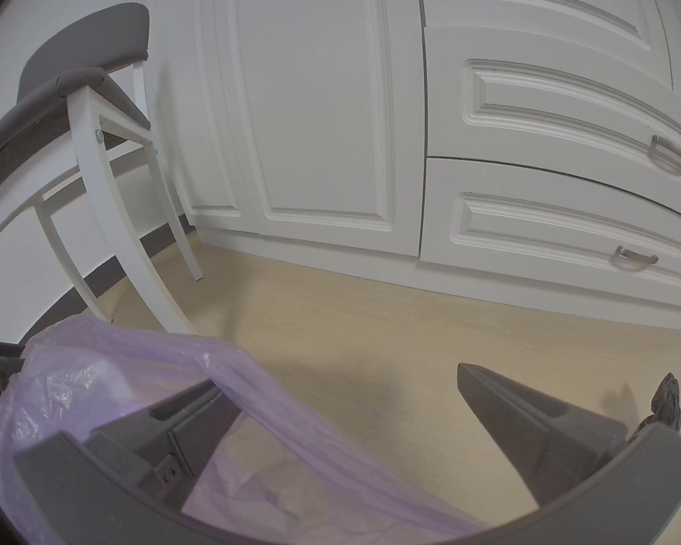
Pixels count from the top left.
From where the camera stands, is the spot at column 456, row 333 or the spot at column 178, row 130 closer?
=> It looks like the spot at column 456, row 333 is nearer.
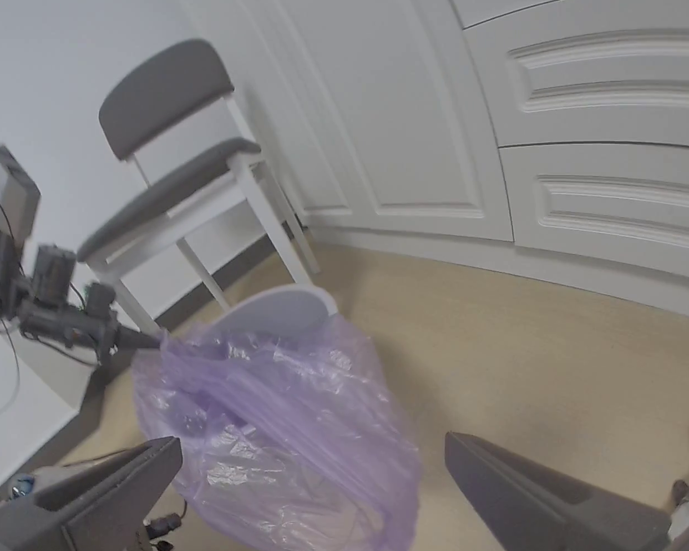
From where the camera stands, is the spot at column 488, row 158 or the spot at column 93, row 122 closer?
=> It looks like the spot at column 488, row 158 is nearer.
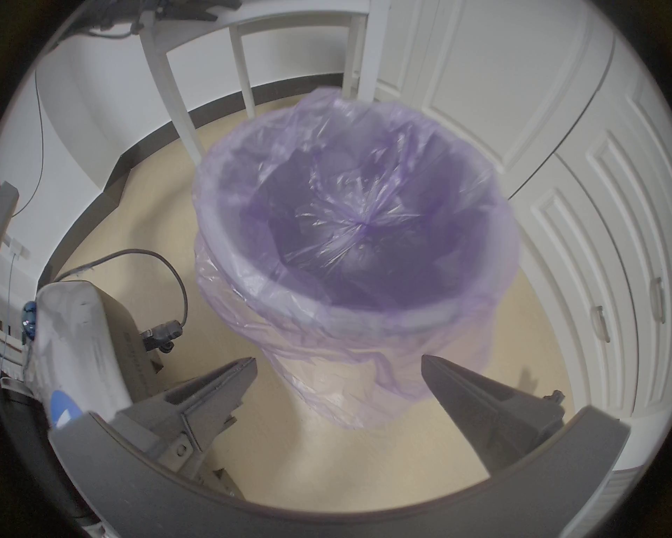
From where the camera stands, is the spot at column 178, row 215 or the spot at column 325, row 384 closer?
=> It looks like the spot at column 325, row 384 is nearer.
